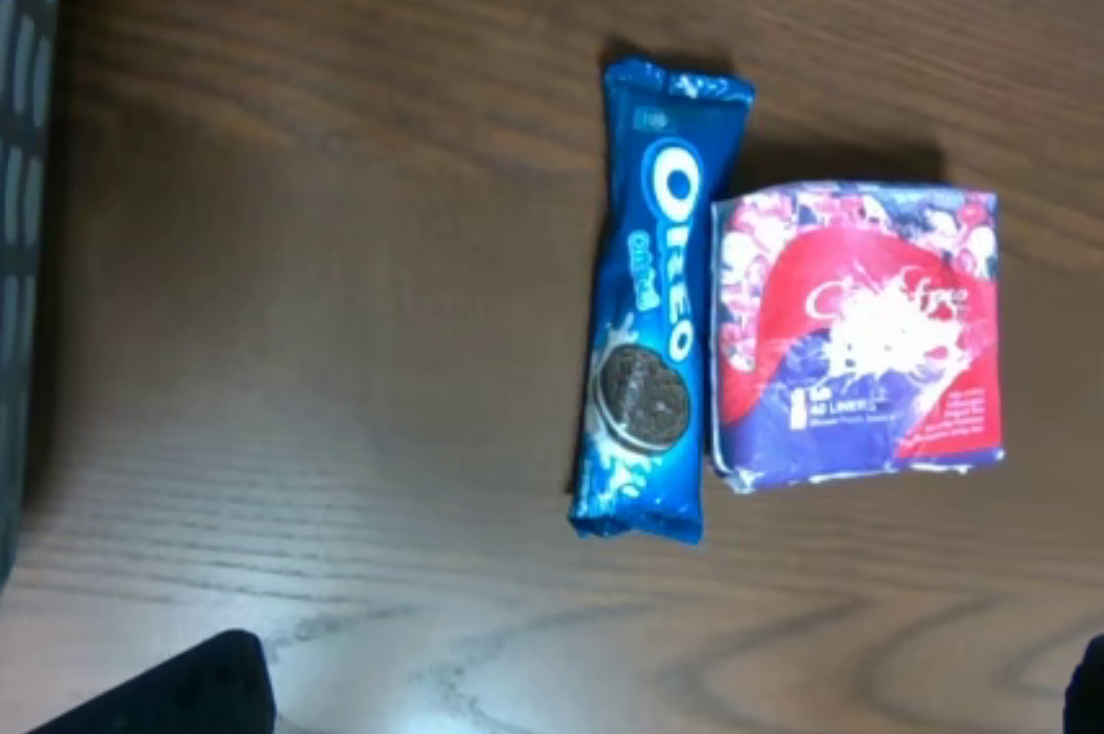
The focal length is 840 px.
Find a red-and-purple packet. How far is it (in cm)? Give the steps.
Location: (854, 264)
Endpoints: (854, 184), (858, 473)
Span in pixels = √((858 - 854)² + (473 - 184)²) = 289 px
Physical span ≈ 11.9 cm
Depth = focal length × physical span / span in pixels = 840 × 11.9 / 289 = 34.6 cm
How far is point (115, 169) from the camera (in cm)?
29.9
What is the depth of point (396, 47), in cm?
32.6
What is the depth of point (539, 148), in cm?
34.8
